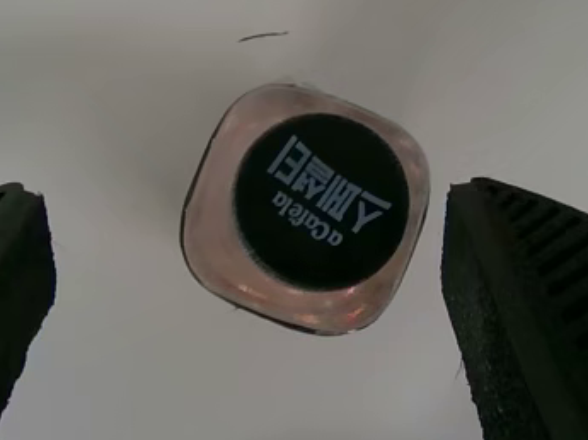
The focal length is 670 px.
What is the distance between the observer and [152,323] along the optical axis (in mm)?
307

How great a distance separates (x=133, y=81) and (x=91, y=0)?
44mm

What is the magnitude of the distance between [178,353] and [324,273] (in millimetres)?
176

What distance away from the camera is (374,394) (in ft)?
1.02

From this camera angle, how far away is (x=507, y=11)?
1.032 ft

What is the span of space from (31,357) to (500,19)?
0.27 meters

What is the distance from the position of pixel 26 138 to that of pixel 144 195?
0.06 meters

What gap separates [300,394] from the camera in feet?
1.02

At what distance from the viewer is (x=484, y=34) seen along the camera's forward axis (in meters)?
0.31

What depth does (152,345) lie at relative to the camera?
1.008 feet

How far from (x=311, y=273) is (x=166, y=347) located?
17.5 cm

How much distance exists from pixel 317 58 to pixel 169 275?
0.400 feet

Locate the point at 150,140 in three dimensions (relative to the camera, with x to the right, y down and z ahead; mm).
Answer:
(-66, -37, 307)

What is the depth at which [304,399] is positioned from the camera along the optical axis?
311 millimetres

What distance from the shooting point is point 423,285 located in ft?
1.03

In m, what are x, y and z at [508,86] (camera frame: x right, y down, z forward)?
(0.103, -0.064, 0.315)

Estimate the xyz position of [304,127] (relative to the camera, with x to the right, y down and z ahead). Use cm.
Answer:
(0.2, -2.1, 15.0)

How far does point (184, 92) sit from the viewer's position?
307 millimetres
